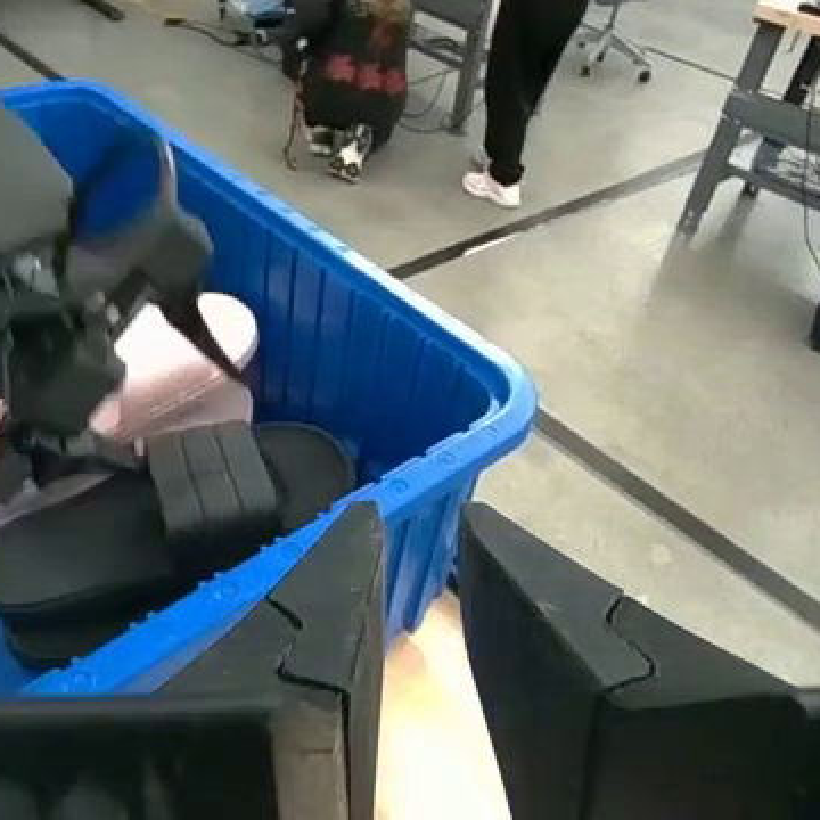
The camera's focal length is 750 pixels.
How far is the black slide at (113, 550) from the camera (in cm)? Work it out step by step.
Real size ~ 21.9 cm
Endpoints: (0, 617), (319, 430)
Size in pixels = sqrt((319 - 0)**2 + (617 - 430)**2) = 370 px
Depth = focal length * real size / size in pixels = 750 * 21.9 / 370 = 44.4 cm
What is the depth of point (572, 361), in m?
2.292
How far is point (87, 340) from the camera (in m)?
0.351
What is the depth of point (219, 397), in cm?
58.5
